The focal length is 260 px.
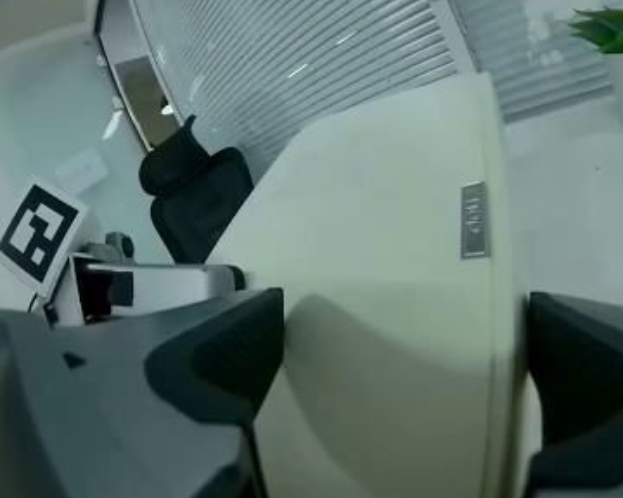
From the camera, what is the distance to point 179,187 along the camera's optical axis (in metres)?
0.806

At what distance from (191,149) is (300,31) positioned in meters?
0.424

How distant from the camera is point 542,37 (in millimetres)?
202

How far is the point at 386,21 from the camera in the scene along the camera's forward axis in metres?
0.353

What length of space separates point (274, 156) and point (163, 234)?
46.0 centimetres

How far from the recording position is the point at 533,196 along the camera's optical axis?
0.186 m

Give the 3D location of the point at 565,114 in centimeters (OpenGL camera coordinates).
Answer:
(37.0, 18.2, -22.9)

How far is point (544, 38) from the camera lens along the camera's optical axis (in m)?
0.202

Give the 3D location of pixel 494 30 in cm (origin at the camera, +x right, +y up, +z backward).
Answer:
(27.1, 34.2, -24.5)

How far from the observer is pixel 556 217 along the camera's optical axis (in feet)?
0.506

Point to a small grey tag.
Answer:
[473, 220]

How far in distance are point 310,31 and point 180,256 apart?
0.786 metres

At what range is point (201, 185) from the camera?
76.9 centimetres

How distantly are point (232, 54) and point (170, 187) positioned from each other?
443mm

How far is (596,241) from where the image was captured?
116mm

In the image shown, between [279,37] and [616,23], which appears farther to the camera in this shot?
[279,37]

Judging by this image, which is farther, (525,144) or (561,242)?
(525,144)

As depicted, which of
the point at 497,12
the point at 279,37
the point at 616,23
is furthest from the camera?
the point at 279,37
